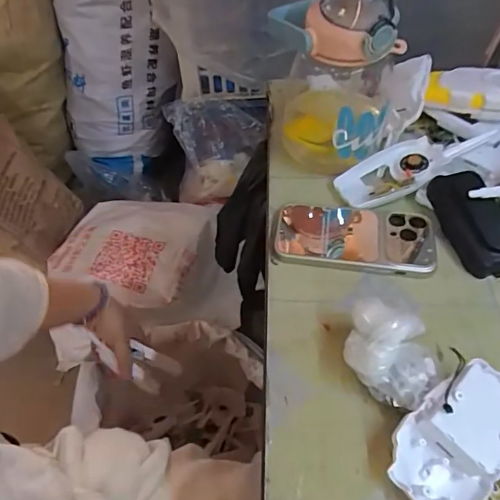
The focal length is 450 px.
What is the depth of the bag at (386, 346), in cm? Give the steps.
Endpoints: (394, 299), (394, 407)
Actual size ~ 8.2 cm
Size in pixels = 407 - 299 = 108 px
Distance from the camera = focal length * actual size / size in pixels = 450 * 8.2 / 108 = 34.2 cm
